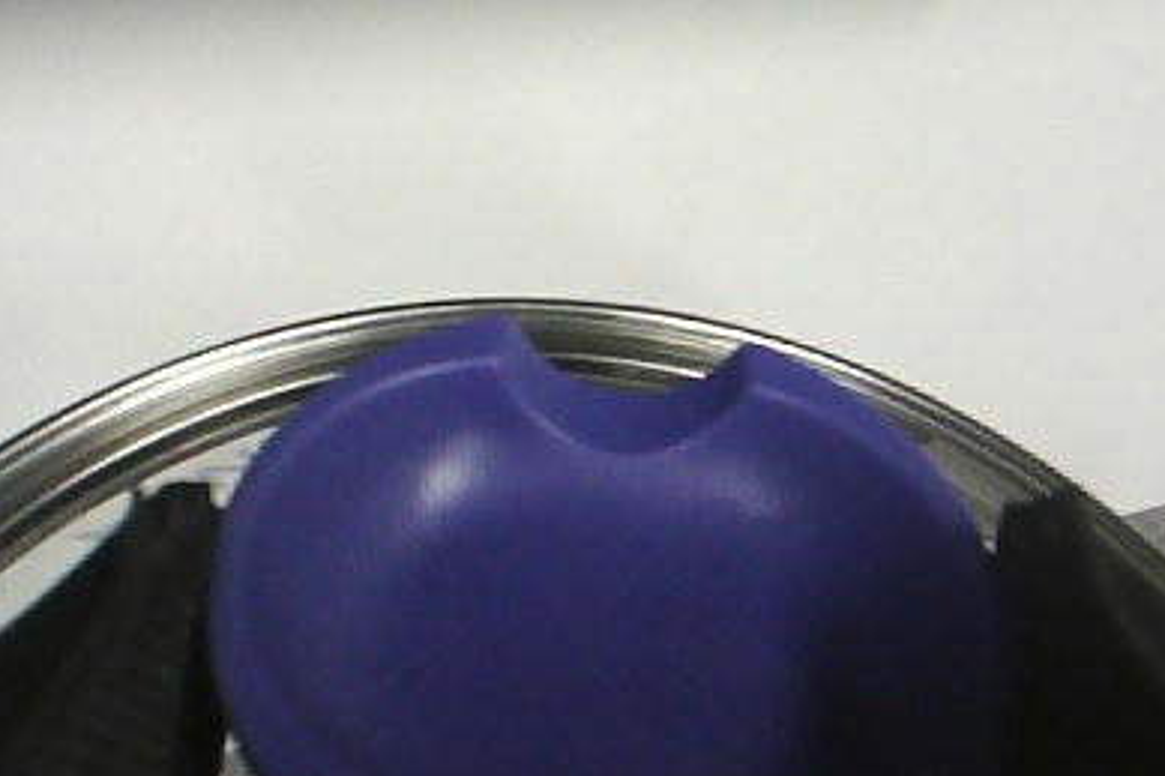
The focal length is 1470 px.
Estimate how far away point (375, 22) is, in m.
0.407
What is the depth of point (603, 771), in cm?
11.0
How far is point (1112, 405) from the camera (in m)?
0.602
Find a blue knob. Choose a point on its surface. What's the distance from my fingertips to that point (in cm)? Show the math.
Where the fingertips would meet: pixel (613, 597), depth ≈ 11.6 cm
Blue knob: pixel (600, 669), depth ≈ 11.6 cm
Forward = object depth - fingertip depth = 11.6 - 11.6 = 0.0 cm
Right of the fingertips ≈ -0.1 cm
Down from the fingertips ≈ 0.5 cm
Total distance = √(forward² + right² + down²) = √(0.0² + (-0.1)² + 0.5²) = 0.5 cm
